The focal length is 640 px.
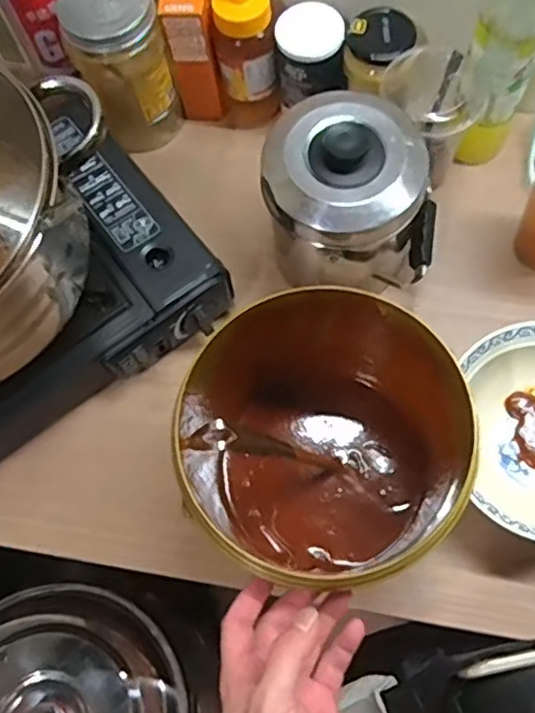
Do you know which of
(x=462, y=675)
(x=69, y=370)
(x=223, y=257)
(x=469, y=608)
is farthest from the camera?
(x=223, y=257)

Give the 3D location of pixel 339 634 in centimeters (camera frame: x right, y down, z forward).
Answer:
(4.7, 18.0, 40.8)

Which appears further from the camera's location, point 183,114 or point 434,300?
point 183,114

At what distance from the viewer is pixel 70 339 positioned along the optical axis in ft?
1.95

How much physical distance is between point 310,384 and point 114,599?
0.50 meters

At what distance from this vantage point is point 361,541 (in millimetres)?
550

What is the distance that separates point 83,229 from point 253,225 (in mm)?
202

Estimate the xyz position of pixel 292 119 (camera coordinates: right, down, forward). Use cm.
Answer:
(2.2, -20.4, 56.5)

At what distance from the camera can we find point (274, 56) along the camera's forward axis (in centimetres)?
65.7

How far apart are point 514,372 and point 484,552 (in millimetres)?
165

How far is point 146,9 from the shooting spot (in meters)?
0.63

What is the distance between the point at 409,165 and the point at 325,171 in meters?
0.07

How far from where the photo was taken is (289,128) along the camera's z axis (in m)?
0.55

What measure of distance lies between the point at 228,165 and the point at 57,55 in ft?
0.68

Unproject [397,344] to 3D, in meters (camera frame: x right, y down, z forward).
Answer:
(0.095, -0.009, 0.467)

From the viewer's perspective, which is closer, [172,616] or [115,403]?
[115,403]

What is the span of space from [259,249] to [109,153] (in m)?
0.18

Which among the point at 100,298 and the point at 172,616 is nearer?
the point at 100,298

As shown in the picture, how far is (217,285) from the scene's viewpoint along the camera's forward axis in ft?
1.97

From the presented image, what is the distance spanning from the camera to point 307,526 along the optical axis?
21.92 inches

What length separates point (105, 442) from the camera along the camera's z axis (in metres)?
0.62

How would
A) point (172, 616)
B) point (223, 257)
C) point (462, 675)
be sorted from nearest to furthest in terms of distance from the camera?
point (462, 675), point (223, 257), point (172, 616)

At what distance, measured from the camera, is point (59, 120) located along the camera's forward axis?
656 mm
